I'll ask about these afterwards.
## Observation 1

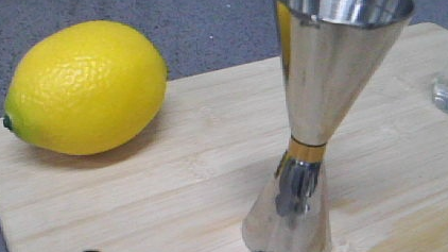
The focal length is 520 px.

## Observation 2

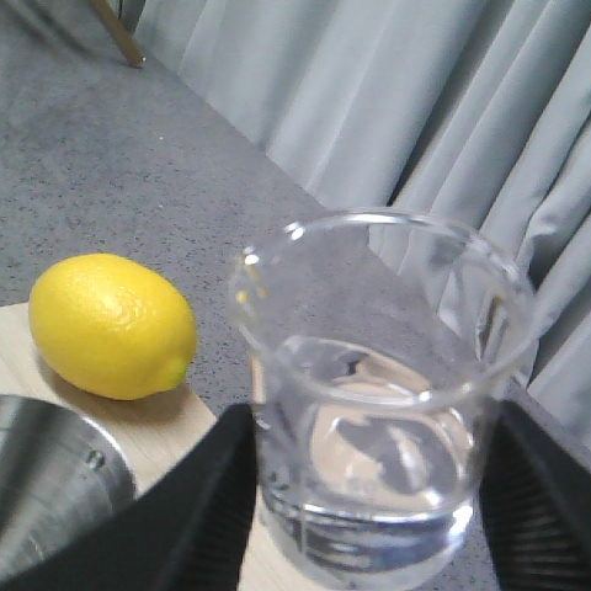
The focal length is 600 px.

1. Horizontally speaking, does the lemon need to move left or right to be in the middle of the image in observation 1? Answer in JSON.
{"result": "right"}
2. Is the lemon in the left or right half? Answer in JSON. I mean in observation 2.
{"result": "left"}
